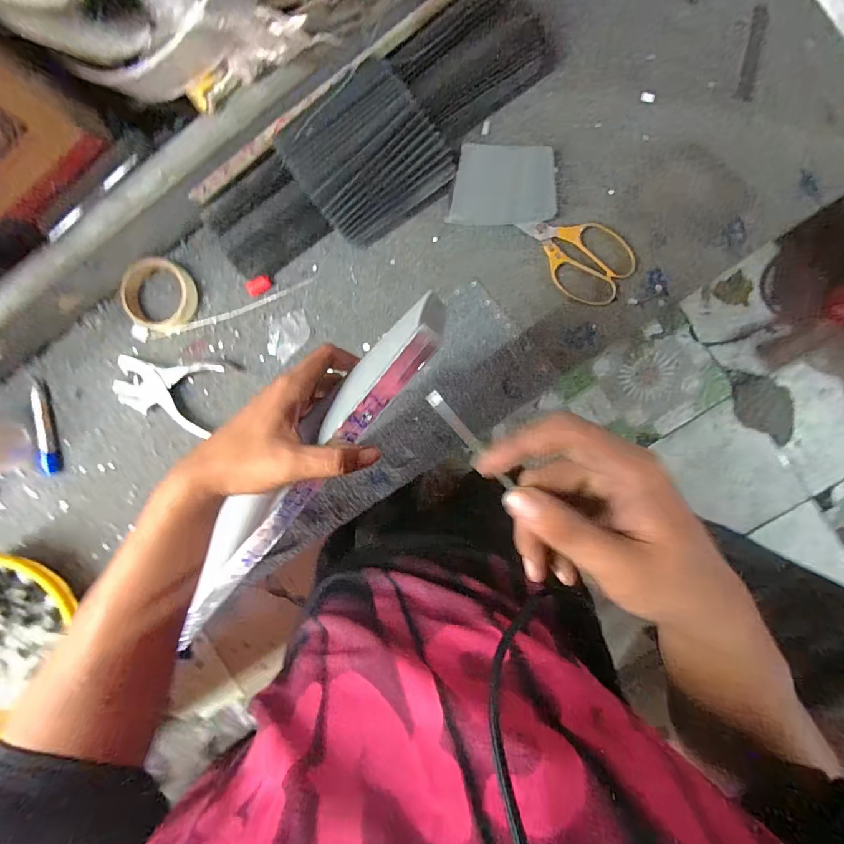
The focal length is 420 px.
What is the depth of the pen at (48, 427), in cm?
56.1
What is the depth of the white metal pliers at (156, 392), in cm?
54.3
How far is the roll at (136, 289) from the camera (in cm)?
53.1
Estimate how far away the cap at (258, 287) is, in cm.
52.9
